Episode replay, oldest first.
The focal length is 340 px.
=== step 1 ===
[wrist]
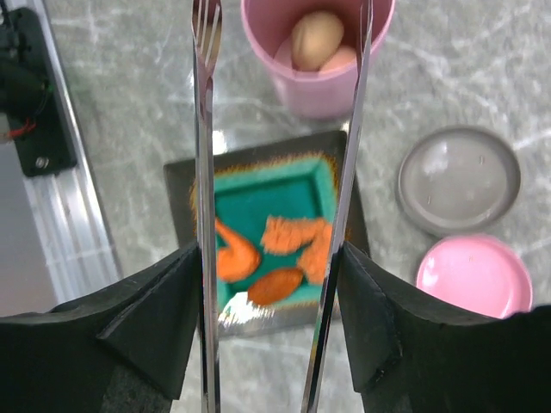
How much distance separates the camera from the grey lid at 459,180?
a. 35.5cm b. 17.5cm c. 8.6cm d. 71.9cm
a
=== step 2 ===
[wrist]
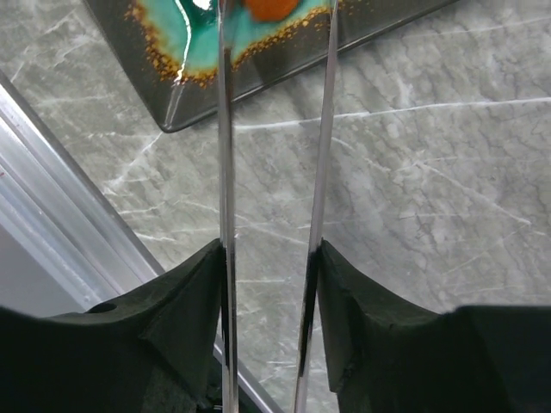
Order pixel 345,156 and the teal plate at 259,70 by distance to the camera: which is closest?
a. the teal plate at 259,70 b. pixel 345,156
a
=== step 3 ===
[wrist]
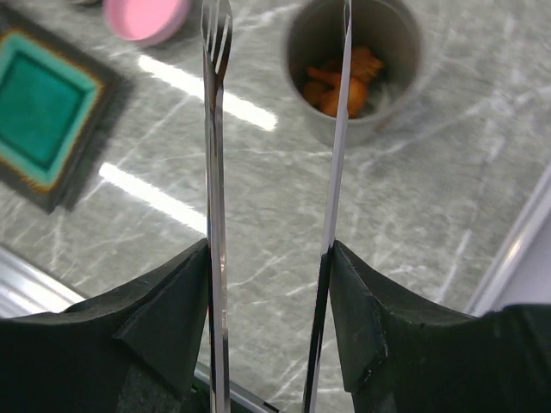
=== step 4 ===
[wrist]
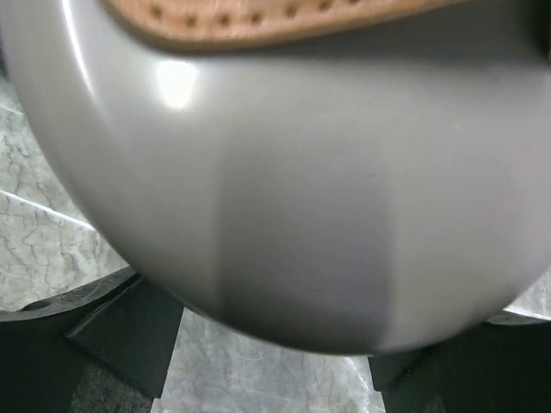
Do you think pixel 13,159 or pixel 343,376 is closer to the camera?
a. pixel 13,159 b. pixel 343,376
a
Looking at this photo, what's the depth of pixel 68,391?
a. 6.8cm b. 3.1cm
a
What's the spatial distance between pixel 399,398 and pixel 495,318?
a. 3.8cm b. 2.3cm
a
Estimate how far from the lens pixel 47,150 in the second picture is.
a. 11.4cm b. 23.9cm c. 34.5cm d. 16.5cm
b
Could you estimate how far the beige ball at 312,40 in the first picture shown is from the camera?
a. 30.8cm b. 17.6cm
a
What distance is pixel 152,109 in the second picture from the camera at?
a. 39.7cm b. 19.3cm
b
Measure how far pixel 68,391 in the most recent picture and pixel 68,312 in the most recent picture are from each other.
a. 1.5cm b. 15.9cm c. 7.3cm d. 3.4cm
a
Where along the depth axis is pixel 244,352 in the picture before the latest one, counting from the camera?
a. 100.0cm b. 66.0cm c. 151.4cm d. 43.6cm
d
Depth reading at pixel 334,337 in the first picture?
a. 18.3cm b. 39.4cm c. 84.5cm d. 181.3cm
b
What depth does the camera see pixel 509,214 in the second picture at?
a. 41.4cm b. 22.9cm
b
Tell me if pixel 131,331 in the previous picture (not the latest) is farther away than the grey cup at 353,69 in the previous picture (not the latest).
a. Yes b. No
b
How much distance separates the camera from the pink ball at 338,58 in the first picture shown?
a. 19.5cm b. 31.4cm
b
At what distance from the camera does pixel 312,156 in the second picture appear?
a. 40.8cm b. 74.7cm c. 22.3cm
c
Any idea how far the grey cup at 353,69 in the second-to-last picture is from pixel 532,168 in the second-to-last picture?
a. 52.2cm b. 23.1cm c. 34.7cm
b
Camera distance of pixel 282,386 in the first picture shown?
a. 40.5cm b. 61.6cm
a
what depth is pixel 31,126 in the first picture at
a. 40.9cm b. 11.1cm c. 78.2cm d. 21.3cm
a
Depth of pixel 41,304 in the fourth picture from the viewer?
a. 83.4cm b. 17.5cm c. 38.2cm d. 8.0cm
d
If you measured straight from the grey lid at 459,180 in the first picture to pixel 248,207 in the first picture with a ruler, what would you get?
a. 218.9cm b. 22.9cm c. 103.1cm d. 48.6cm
b
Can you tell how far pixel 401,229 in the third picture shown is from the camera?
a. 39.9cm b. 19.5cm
a
